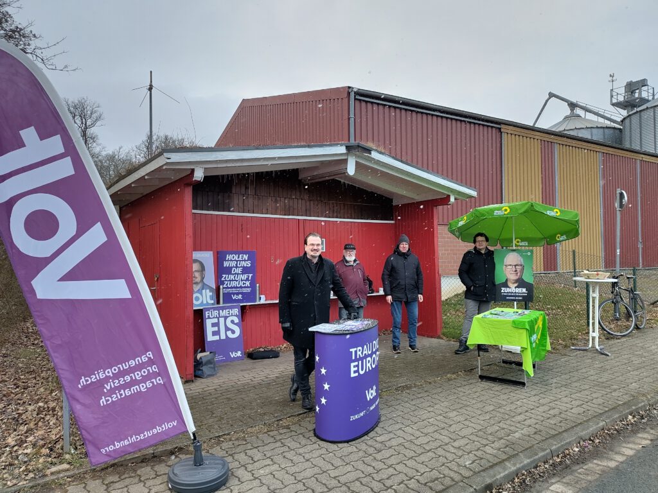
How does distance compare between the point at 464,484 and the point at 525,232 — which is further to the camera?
the point at 525,232

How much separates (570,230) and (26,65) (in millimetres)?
7403

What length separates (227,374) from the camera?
6.16 m

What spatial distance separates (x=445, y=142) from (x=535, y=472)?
13.2 meters

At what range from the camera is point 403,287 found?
718 centimetres

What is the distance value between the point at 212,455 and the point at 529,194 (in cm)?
1696

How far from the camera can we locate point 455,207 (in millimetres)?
14898

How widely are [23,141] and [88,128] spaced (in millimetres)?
28122

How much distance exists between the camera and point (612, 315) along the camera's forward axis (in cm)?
984

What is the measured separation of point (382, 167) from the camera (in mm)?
7523

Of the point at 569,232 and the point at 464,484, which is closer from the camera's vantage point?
the point at 464,484

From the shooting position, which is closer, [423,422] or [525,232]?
[423,422]

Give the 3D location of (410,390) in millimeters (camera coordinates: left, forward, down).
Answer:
(-993, 5309, 1748)

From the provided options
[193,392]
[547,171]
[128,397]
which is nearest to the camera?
[128,397]

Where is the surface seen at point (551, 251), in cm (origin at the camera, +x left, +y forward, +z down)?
(-889, 1748, 19)

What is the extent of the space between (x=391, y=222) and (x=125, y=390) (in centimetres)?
712

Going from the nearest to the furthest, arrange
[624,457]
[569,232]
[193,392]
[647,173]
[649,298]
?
[624,457], [193,392], [569,232], [649,298], [647,173]

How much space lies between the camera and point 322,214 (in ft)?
27.6

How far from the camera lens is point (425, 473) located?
3.31m

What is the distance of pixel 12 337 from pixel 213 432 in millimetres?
8423

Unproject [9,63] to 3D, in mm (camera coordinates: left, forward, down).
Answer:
(1996, 2740, -1144)

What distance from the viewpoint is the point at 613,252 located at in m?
20.4

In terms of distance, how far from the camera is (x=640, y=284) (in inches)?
613
